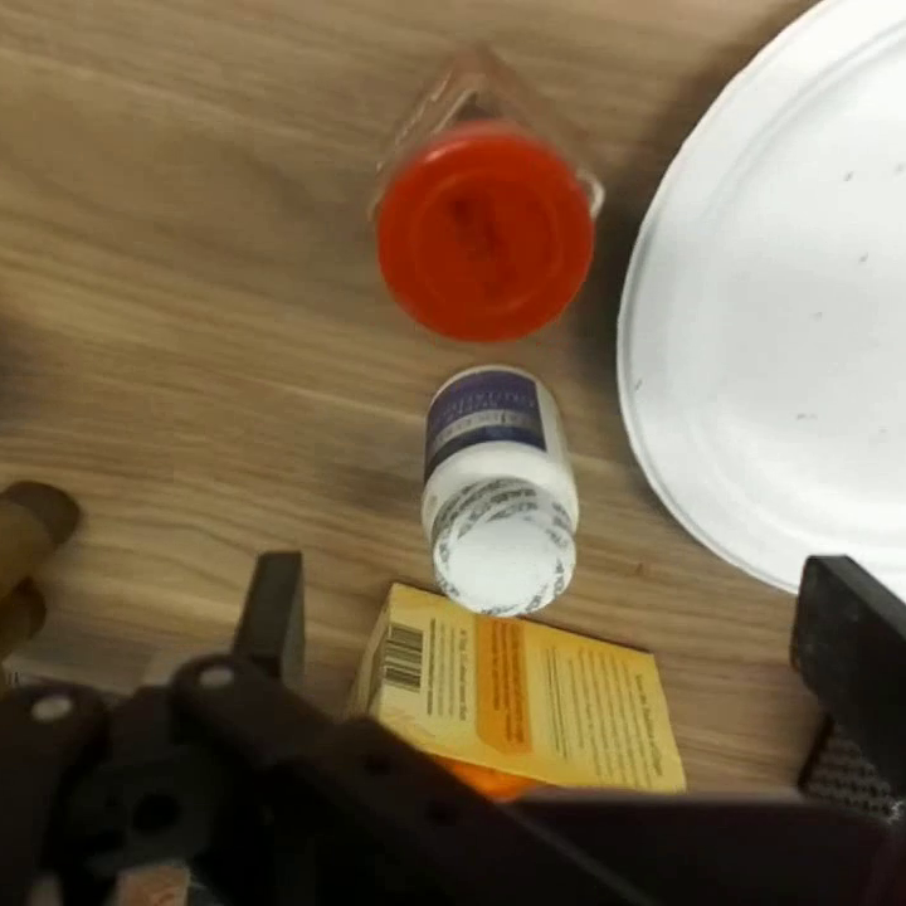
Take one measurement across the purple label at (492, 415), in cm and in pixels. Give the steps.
Real span: about 3.6 cm
Edges: (426, 431), (538, 404)
Span in pixels = sqrt((538 - 426)^2 + (431 - 404)^2) = 115 px
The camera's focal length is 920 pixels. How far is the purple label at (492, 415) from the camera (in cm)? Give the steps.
Distance from the camera = focal length * real span / span in pixels = 920 * 3.6 / 115 = 28.8 cm
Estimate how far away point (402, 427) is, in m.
0.332
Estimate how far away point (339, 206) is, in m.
0.293
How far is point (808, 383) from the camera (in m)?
0.308
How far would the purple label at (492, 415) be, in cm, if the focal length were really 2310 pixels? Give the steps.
Distance from the camera = focal length * real span / span in pixels = 2310 * 3.6 / 115 = 72.3 cm
